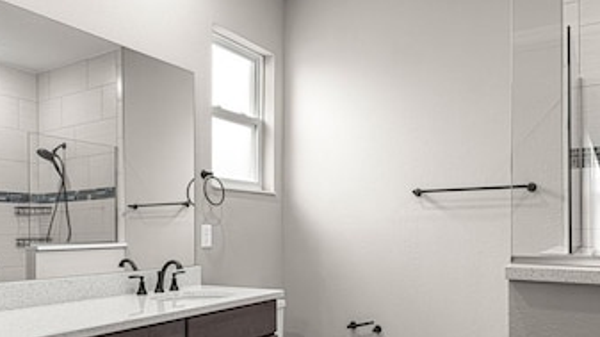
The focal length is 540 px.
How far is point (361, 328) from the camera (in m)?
3.22
